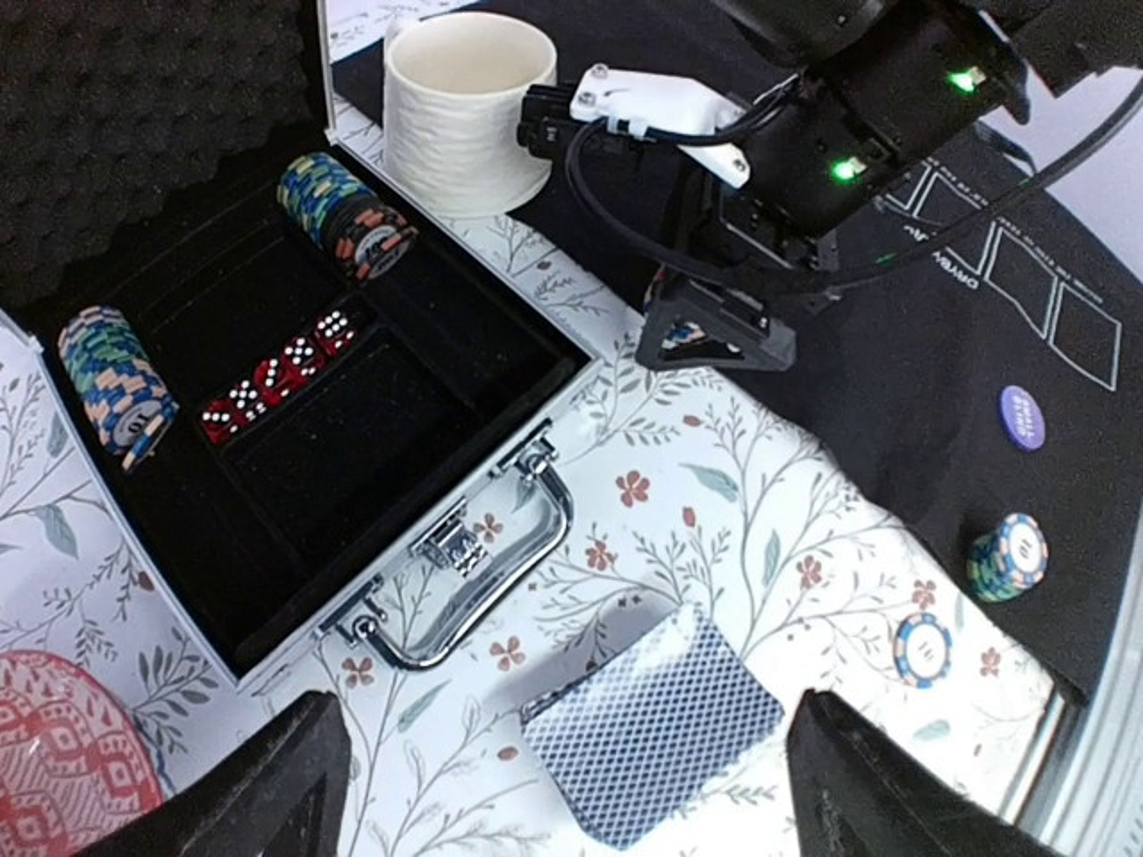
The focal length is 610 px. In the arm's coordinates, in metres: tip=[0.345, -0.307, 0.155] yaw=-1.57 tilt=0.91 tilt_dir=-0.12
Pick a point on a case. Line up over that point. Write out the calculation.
Case: at (279, 536)
Going straight down, the gripper lands at: (510, 710)
Error right in the picture ~ -0.097 m
Error up in the picture ~ 0.062 m
Picture right, in the arm's axes = (cos(yaw), sin(yaw)) = (cos(-1.57), sin(-1.57)) = (0.001, -1.000)
Picture up, in the arm's axes = (-sin(yaw), cos(yaw)) = (1.000, 0.001)
Move = error right * picture right + error up * picture up = -0.097 * (0.001, -1.000) + 0.062 * (1.000, 0.001) = (0.062, 0.097) m
Goal = tip + move = (0.345, -0.307) + (0.062, 0.097) = (0.407, -0.210) m
Distance to move = sqrt(0.062**2 + 0.097**2) = 0.115 m
Lined up to begin with (within 0.02 m)? 0.115 >= 0.02, so no
